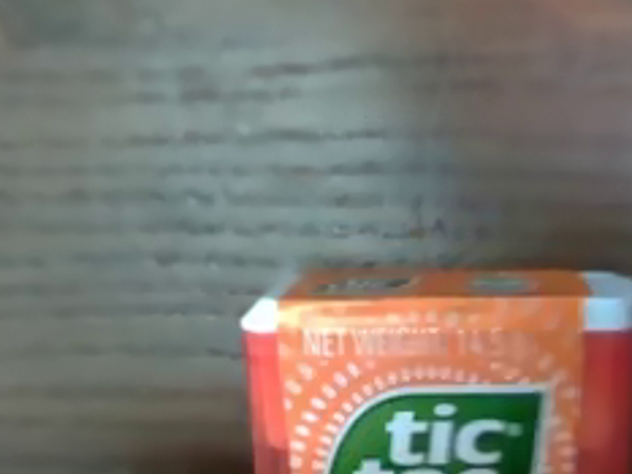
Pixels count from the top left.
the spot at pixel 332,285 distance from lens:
92 millimeters
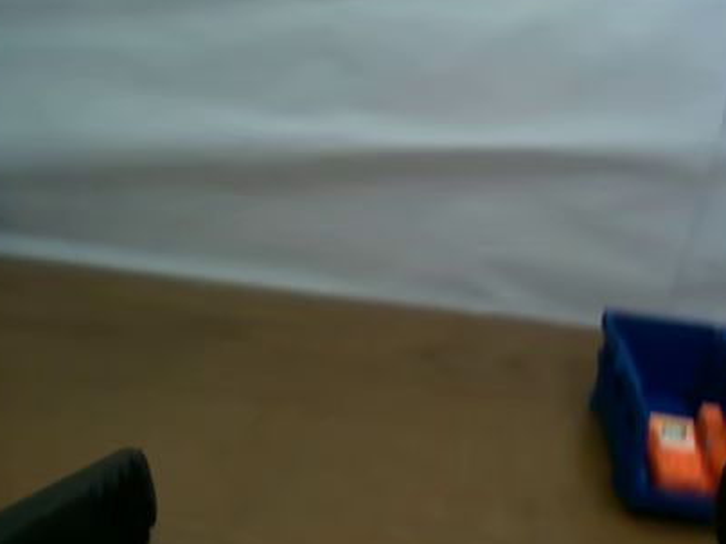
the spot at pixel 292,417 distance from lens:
466 millimeters
